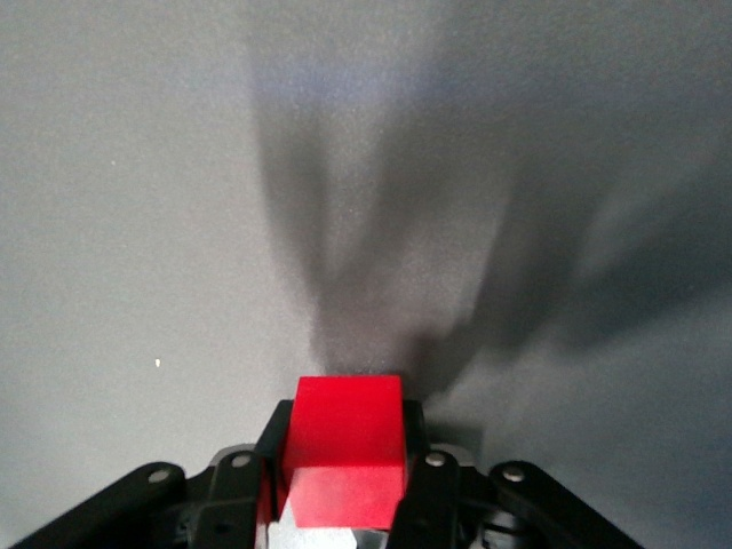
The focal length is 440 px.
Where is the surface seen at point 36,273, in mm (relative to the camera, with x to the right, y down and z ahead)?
(-124, -1, 163)

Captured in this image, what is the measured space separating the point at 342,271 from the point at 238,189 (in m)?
0.04

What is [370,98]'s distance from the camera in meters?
0.10

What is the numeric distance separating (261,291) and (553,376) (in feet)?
0.33

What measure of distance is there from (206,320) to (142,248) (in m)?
0.03

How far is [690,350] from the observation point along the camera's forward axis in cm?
12.8

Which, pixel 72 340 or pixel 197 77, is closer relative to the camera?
pixel 197 77

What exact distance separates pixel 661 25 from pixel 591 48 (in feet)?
0.04

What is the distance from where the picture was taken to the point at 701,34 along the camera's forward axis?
85mm

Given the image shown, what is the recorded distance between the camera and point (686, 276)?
11.5cm

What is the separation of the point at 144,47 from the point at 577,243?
0.12m

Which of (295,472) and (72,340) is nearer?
(295,472)

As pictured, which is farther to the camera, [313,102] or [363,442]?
[363,442]

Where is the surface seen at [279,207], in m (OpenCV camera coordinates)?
(-0.026, -0.020, 0.127)

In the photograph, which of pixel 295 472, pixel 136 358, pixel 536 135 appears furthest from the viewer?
pixel 136 358

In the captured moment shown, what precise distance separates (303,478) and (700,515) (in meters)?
0.16

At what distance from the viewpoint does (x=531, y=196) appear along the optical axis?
110 mm

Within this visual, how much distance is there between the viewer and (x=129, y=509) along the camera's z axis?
99mm

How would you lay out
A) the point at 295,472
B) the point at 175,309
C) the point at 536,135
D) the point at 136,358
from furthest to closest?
the point at 136,358, the point at 175,309, the point at 295,472, the point at 536,135

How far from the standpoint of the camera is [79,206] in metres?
0.14

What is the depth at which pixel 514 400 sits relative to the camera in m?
0.15

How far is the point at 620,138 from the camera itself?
99 millimetres

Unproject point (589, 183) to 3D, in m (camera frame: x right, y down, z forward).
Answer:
(0.053, -0.022, 0.106)
